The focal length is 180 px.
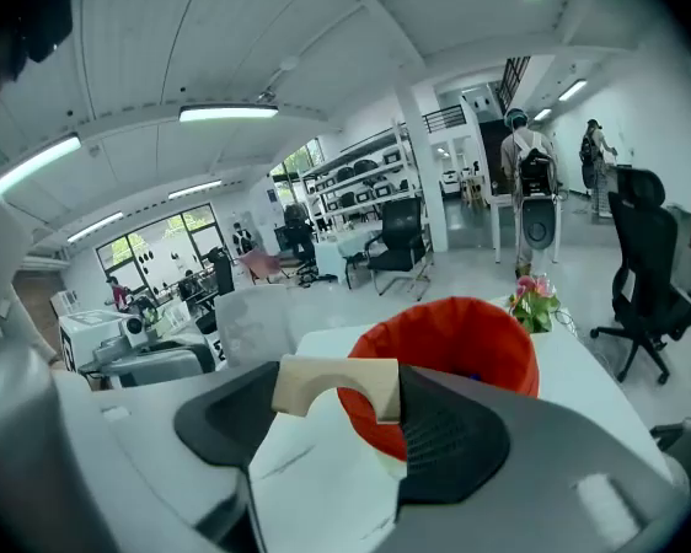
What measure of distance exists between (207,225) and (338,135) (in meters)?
6.409

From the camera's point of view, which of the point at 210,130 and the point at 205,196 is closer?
the point at 210,130

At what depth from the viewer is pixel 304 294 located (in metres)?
2.943

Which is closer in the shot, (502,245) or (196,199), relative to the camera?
(502,245)

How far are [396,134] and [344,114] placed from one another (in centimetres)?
138.0

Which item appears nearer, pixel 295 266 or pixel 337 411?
pixel 337 411

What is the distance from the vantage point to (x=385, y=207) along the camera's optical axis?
2085 millimetres

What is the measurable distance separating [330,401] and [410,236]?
181.6 cm

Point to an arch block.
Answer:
(336, 369)

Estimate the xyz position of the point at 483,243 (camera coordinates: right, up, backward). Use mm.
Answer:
(2262, 523, -2631)

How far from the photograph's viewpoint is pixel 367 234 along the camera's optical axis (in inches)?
100.92

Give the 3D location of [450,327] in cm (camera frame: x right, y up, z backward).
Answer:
(13.9, -6.7, -22.4)

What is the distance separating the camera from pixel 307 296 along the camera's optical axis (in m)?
2.823

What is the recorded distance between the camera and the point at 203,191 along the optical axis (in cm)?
441.8

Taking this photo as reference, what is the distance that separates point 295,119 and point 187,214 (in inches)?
168.91

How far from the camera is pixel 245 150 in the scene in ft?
10.286

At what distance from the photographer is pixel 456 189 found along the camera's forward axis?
5950 mm

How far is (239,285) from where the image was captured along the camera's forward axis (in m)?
4.075
